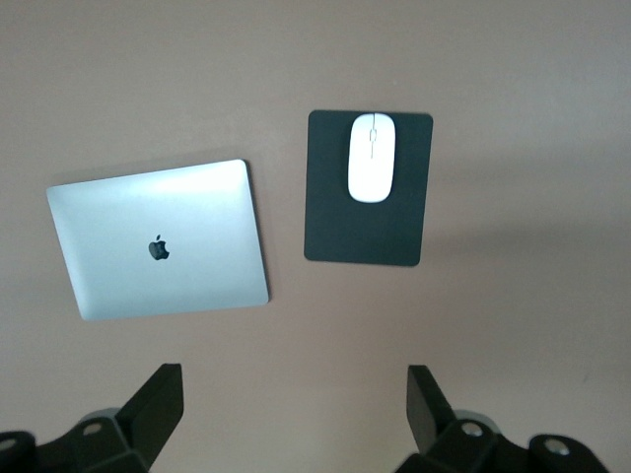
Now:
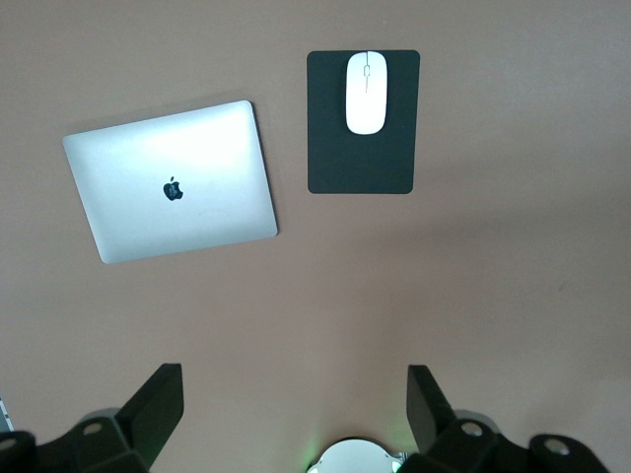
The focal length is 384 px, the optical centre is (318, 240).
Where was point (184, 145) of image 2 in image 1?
[173, 203]
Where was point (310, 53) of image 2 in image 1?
[312, 112]
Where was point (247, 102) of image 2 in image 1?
[242, 161]
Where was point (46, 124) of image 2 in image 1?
[31, 174]
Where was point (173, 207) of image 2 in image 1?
[157, 267]
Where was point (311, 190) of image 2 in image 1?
[307, 257]
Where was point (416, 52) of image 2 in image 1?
[429, 116]
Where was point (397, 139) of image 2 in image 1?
[405, 208]
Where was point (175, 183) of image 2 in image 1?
[162, 242]
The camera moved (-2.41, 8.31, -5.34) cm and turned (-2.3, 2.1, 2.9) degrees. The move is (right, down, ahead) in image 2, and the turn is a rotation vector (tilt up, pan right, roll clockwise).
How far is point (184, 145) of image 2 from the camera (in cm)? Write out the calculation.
In image 1: (173, 203)
Lens distortion: small
Without the rotation = (173, 203) rotated by (2.3, -2.1, -2.9) degrees = (154, 195)
Parallax in y = 195 − 145 = 50 px
Pixels from centre = 195 − 240 = -45 px
Depth = (focal length × move down − pixels from centre × move ahead) ÷ parallax = (384 × 8.31 − (-45) × (-5.34)) ÷ 50 = (3191.04 − 240.3) ÷ 50 = 2950.74 ÷ 50 = 59.0 cm
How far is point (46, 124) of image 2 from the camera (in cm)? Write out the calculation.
In image 1: (31, 174)
Lens distortion: small
Without the rotation = (31, 174) rotated by (2.3, -2.1, -2.9) degrees = (3, 171)
Parallax in y = 171 − 124 = 47 px
Pixels from centre = 171 − 240 = -69 px
Depth = (focal length × move down − pixels from centre × move ahead) ÷ parallax = (384 × 8.31 − (-69) × (-5.34)) ÷ 47 = (3191.04 − 368.46) ÷ 47 = 2822.58 ÷ 47 = 60.1 cm
